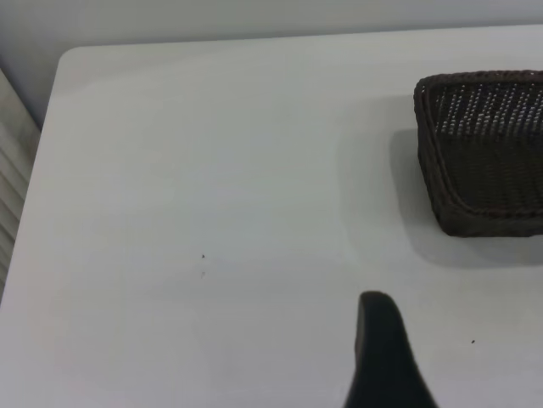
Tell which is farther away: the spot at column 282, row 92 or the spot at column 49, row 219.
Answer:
The spot at column 282, row 92
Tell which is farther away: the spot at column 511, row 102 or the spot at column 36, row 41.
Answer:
The spot at column 36, row 41
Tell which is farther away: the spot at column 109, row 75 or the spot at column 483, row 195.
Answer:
The spot at column 109, row 75
